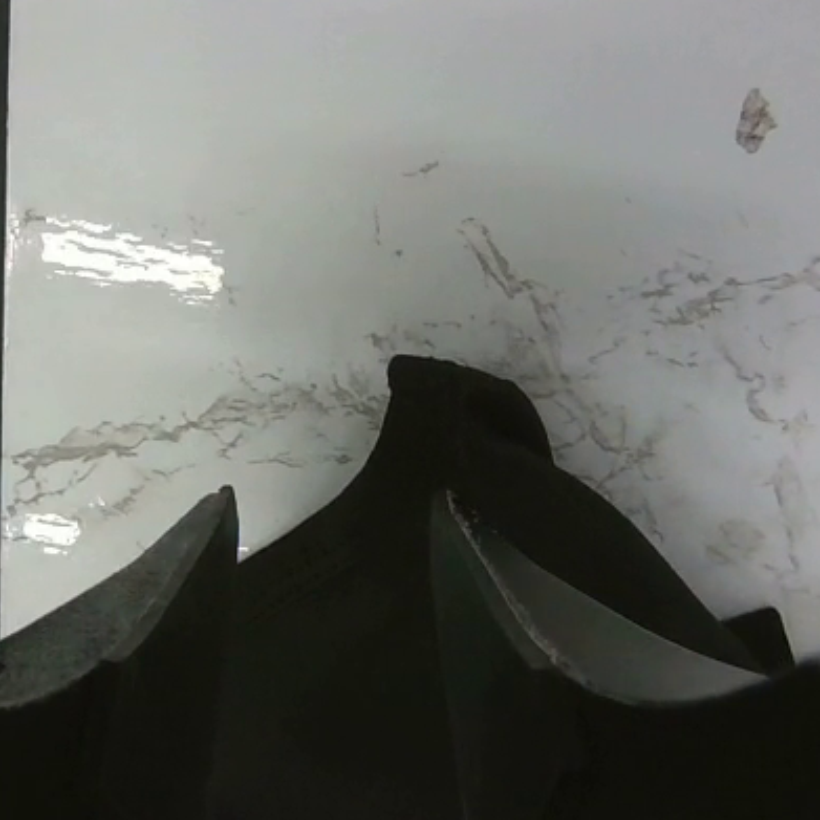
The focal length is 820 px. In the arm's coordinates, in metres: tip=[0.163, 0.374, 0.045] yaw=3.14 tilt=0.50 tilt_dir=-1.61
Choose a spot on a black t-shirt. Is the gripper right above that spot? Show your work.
Black t-shirt: at (462, 426)
Going straight down, the gripper lands at: (330, 447)
Error right in the image ≈ 0.026 m
Error up in the image ≈ 0.012 m
Image right, in the arm's axes = (cos(yaw), sin(yaw)) = (cos(3.14), sin(3.14)) = (-1.000, 0.002)
Image up, in the arm's axes = (-sin(yaw), cos(yaw)) = (-0.002, -1.000)
Move = error right * image right + error up * image up = 0.026 * (-1.000, 0.002) + 0.012 * (-0.002, -1.000) = (-0.026, -0.012) m
Target = tip + move = (0.163, 0.374) + (-0.026, -0.012) = (0.137, 0.362) m
Distance to move = sqrt((-0.026)^2 + (-0.012)^2) = 0.029 m
Lined up (within 0.02 m)? 0.029 >= 0.02, so no
